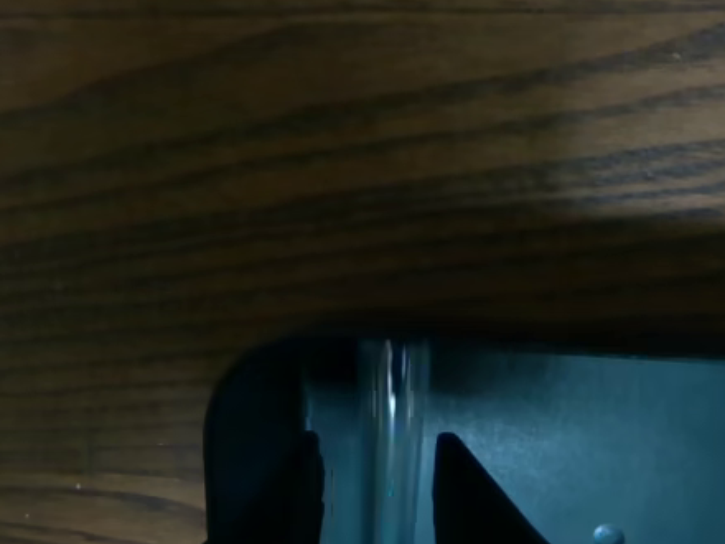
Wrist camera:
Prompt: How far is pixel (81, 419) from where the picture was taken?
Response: 15.4 centimetres

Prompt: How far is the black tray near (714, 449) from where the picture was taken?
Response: 13.3 centimetres

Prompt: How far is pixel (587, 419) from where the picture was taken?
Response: 13.5 centimetres

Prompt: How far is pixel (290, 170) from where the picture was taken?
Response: 13.7 centimetres

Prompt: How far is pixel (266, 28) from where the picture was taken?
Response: 13.3 centimetres

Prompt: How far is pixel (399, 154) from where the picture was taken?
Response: 13.4 centimetres

